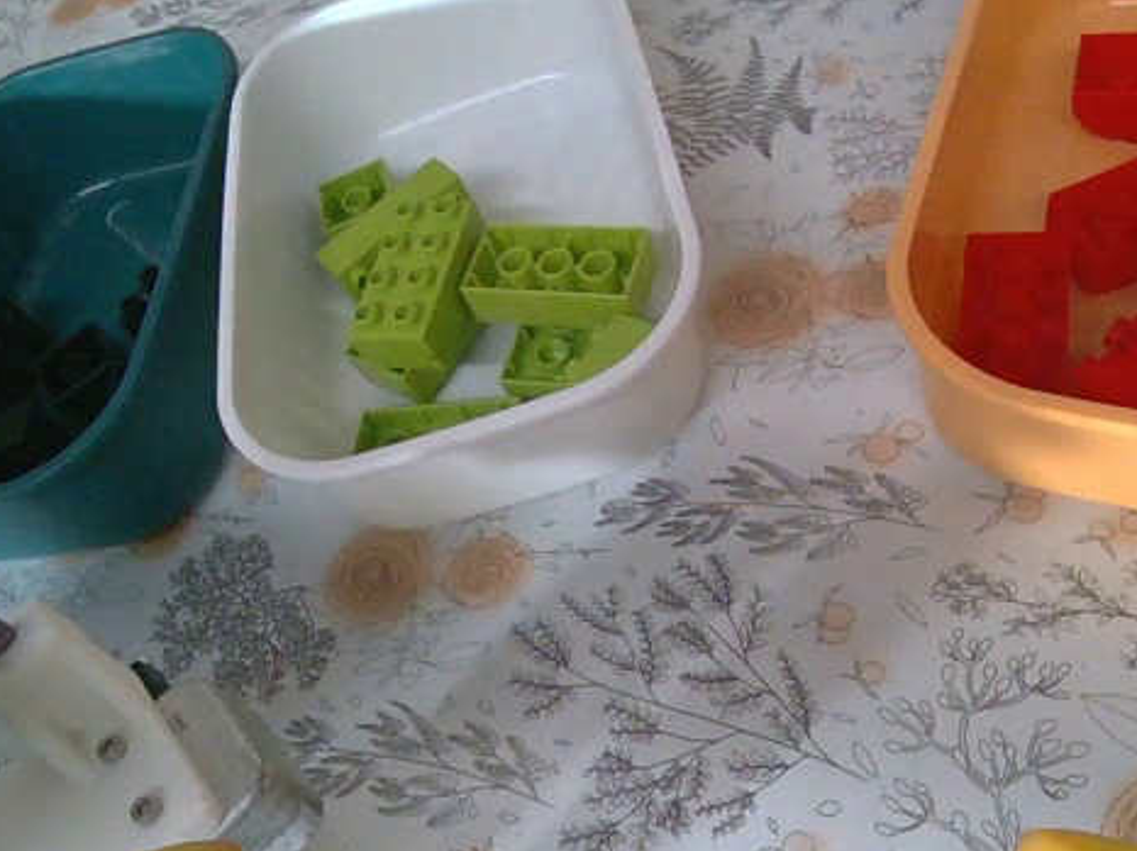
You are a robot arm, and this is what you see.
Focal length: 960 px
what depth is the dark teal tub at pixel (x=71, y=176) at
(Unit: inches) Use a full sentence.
Along the camera's viewing axis, the dark teal tub at pixel (x=71, y=176) is 19 inches out.
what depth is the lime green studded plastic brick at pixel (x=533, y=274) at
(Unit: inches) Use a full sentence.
Along the camera's viewing axis, the lime green studded plastic brick at pixel (x=533, y=274) is 13 inches out.
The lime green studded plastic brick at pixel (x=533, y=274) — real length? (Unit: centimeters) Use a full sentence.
The longest side of the lime green studded plastic brick at pixel (x=533, y=274) is approximately 7 centimeters.
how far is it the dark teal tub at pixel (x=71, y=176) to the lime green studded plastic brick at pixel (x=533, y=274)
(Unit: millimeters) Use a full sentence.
In the real scene, the dark teal tub at pixel (x=71, y=176) and the lime green studded plastic brick at pixel (x=533, y=274) are separated by 296 millimeters, point to point.
